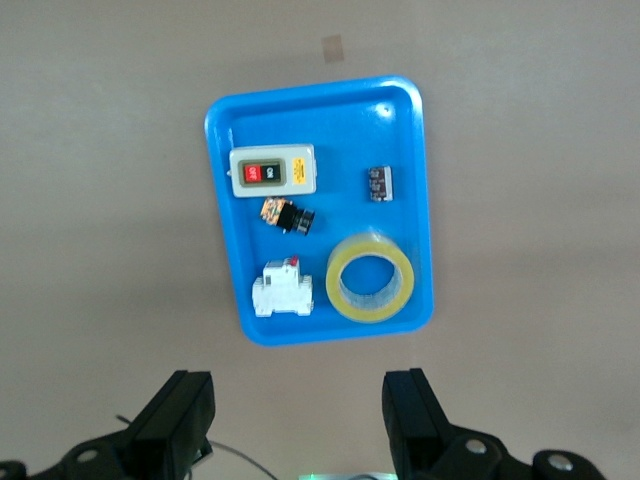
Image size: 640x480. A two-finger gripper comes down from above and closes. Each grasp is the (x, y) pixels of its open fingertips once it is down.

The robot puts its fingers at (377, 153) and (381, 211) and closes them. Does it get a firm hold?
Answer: Yes

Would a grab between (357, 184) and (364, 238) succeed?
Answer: No

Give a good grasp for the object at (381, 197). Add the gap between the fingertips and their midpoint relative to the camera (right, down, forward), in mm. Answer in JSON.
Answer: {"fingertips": [[360, 185], [397, 180]], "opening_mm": 48, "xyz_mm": [72, -79, 502]}

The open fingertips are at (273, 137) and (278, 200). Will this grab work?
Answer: Yes

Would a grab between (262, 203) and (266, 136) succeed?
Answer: Yes

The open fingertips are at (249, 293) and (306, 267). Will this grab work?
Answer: No

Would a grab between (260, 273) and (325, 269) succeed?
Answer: No

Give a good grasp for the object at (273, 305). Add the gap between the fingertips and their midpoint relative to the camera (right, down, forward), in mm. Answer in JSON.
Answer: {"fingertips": [[251, 283], [316, 281]], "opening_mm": 90, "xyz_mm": [-54, 53, 535]}

